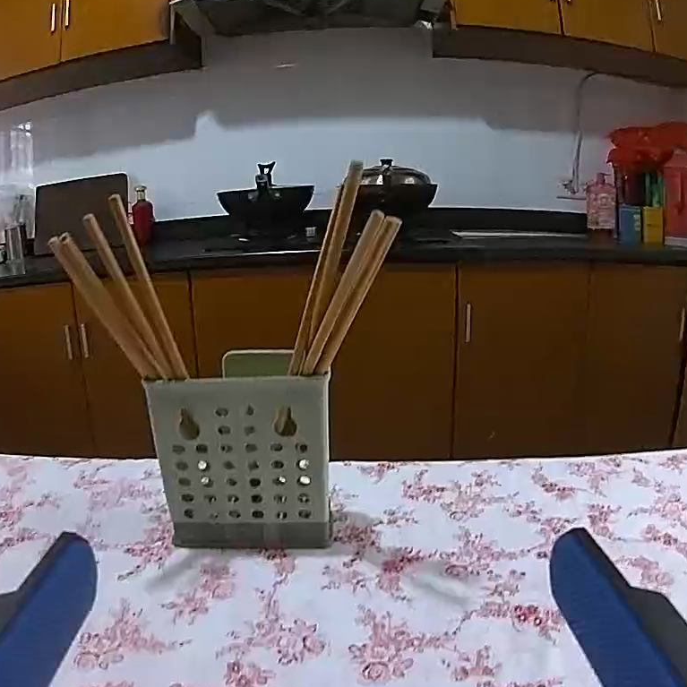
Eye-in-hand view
> I'm curious, is the utensil holder at (239, 442) wider than 8.8 cm? (yes/no)
Yes.
> To be centred horizontally in the shot, must the utensil holder at (239, 442) move to the right or to the left?
Right.
